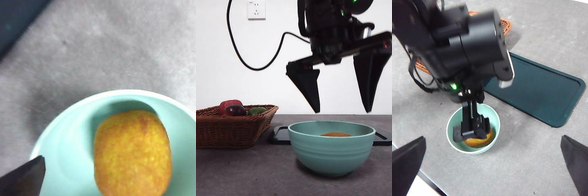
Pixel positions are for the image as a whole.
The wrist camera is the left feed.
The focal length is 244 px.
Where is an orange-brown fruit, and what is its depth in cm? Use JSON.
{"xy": [132, 157], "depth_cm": 16.0}
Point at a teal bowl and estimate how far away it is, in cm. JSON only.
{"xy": [68, 151], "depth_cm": 18.7}
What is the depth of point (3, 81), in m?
0.19
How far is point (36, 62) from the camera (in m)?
0.18
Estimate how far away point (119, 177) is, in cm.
16.1
